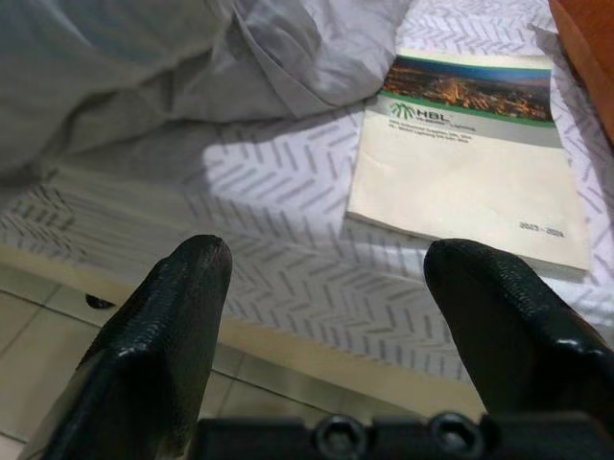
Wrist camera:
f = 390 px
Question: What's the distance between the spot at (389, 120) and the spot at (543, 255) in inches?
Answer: 7.4

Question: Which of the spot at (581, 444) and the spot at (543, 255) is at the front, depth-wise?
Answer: spot at (581, 444)

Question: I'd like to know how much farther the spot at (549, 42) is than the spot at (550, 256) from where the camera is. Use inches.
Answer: 9.0

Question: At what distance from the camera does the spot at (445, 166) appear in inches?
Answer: 14.2

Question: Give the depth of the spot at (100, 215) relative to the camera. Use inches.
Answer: 15.1

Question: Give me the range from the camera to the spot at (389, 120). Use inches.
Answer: 15.4

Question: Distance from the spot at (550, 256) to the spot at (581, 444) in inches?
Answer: 12.1

